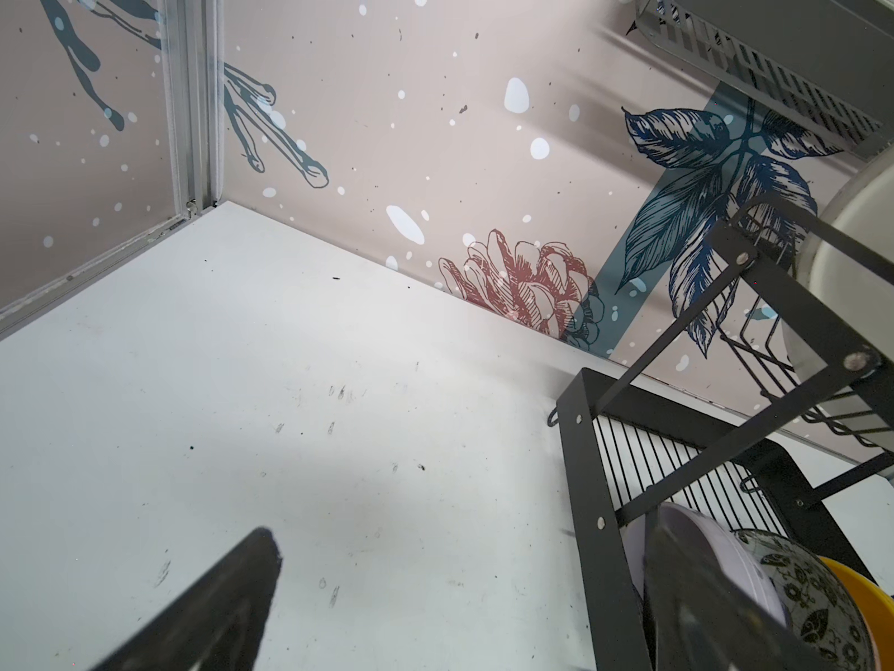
Tell me the horizontal and vertical moves to align the end effector with the yellow bowl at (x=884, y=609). Round it. Reply in plain English.
29 cm to the right and 18 cm down in the gripper frame.

